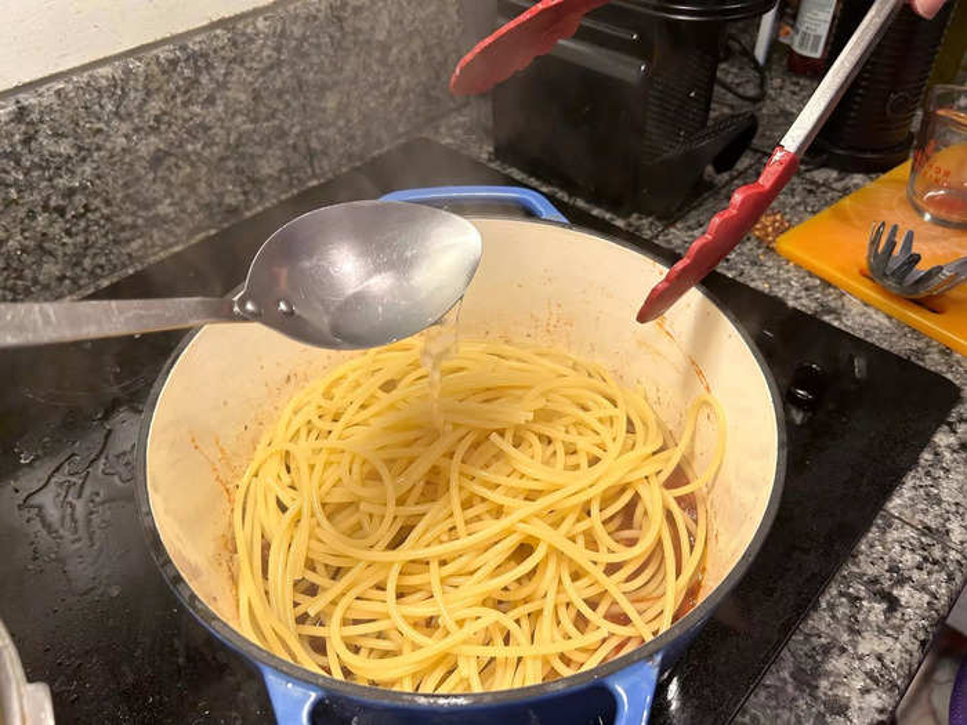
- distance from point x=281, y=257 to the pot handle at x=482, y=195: 0.115 m
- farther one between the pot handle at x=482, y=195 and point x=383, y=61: point x=383, y=61
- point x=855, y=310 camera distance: 0.530 m
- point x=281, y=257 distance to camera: 0.423 m
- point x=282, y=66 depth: 0.559 m
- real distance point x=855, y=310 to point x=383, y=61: 0.301 m
